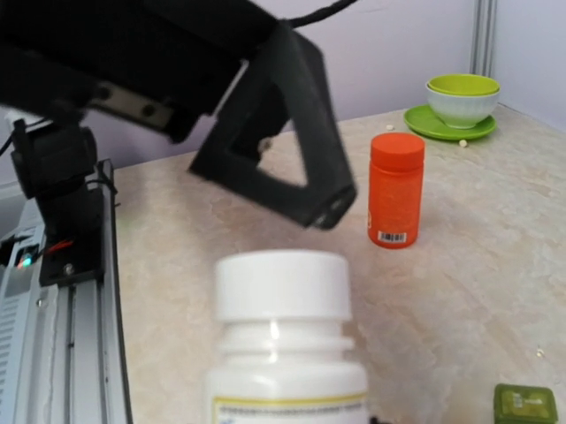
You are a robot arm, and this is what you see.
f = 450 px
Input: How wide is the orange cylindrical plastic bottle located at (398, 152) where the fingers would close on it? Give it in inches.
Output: Maybe 2.0 inches.
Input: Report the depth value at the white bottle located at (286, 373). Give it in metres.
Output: The depth is 0.073 metres.
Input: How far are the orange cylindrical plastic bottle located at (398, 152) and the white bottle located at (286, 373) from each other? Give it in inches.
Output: roughly 13.8 inches
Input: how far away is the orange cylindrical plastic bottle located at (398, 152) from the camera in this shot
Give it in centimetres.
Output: Close to 39.7 centimetres.
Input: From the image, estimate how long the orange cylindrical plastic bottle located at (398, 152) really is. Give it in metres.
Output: It's 0.116 metres long.
